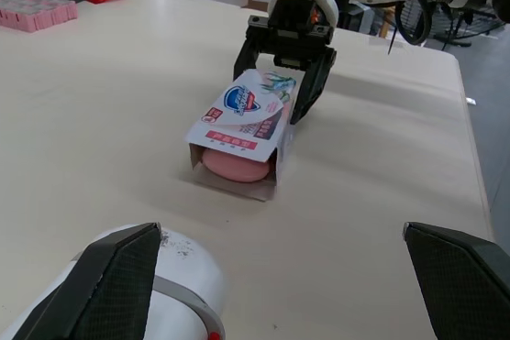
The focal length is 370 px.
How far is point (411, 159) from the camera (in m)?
0.32
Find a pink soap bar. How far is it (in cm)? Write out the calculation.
Position in the image: (234, 168)
Edge pixels: (201, 161), (267, 174)
Size in pixels = √((267 − 201)² + (174 − 161)²) = 67 px
Physical size ≈ 4.5 cm
Distance = focal length × physical size ÷ size in pixels = 370 × 4.5 ÷ 67 = 24.9 cm
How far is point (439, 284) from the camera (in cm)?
8.5
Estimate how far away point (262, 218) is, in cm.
23.1
